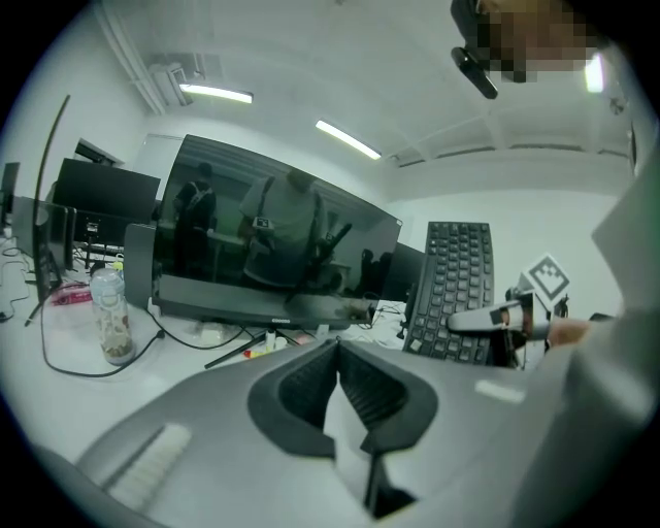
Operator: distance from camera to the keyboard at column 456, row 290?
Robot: about 20.8 cm
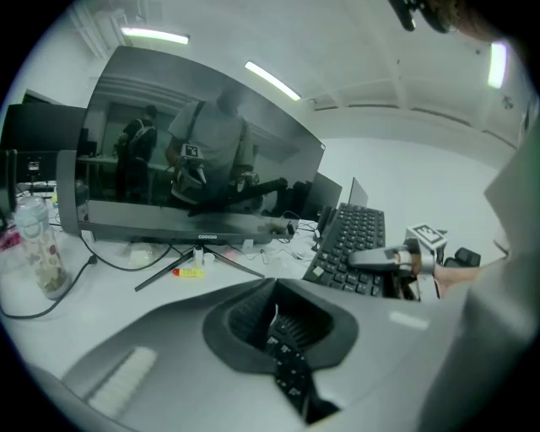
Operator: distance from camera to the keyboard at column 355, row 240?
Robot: about 23.2 cm
